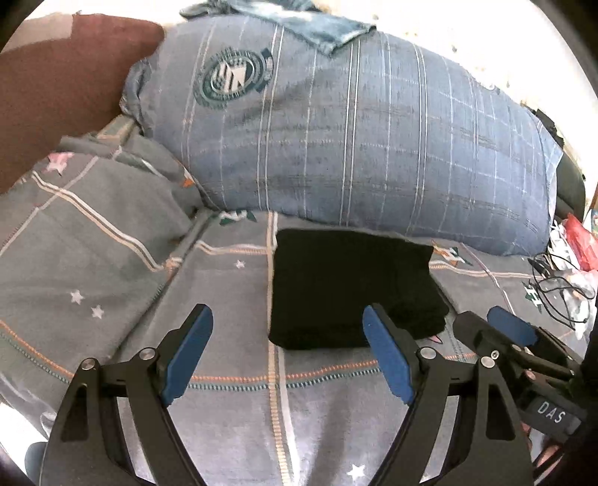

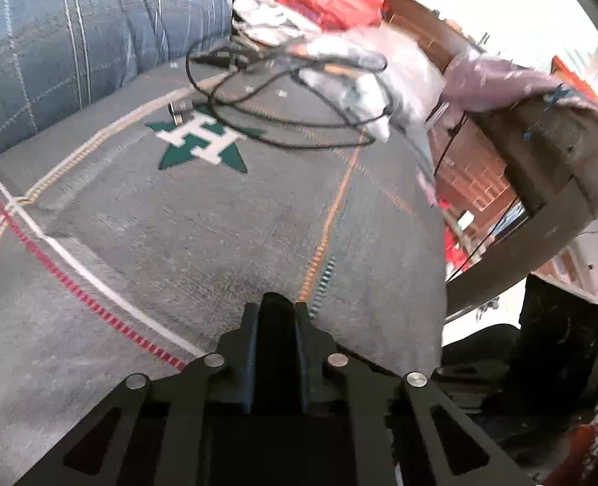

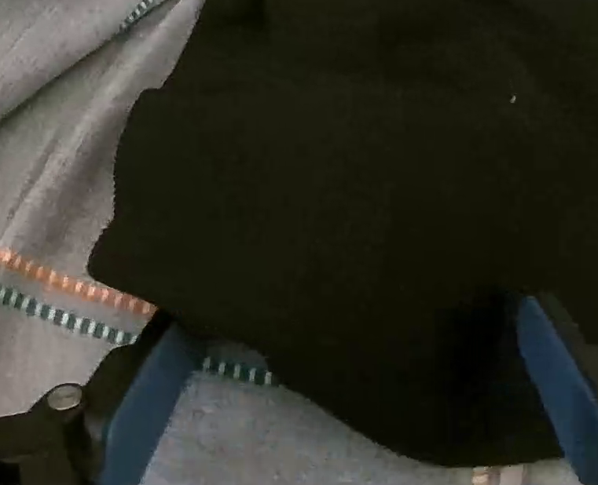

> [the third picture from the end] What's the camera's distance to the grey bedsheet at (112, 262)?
22.8 cm.
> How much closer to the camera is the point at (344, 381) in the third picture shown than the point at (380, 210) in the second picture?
14.7 cm.
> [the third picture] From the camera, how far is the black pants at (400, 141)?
13.9 cm.
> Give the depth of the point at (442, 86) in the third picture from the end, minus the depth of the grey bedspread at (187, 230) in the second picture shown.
17.0 cm.
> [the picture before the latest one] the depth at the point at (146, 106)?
21.9 cm.
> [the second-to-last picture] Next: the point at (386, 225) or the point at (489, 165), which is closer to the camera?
The point at (386, 225).
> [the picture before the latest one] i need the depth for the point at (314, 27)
39.6 cm.
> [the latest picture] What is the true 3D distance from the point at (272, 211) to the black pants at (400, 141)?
4.5 cm.
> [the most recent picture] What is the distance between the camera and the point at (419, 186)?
13.5 cm.
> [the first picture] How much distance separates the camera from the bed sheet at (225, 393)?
16.8 cm.
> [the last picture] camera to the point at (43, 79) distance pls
13.9 cm.
